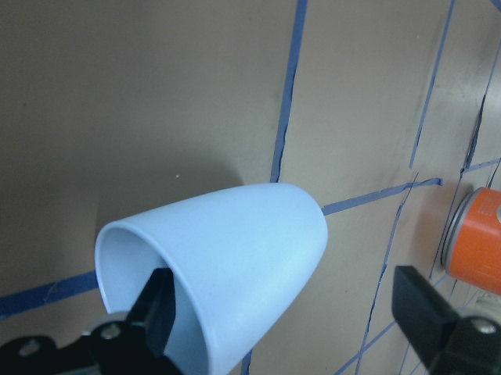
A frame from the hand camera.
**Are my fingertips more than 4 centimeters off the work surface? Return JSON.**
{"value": true}

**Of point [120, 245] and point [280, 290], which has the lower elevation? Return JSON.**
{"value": "point [120, 245]"}

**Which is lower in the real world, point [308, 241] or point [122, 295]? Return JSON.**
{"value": "point [122, 295]"}

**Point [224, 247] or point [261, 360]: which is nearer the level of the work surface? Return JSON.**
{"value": "point [261, 360]"}

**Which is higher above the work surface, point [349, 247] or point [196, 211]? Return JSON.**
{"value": "point [196, 211]"}

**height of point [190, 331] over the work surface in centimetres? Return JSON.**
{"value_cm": 4.4}

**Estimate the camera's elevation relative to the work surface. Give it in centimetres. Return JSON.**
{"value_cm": 16.0}

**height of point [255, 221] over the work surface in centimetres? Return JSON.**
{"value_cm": 5.6}

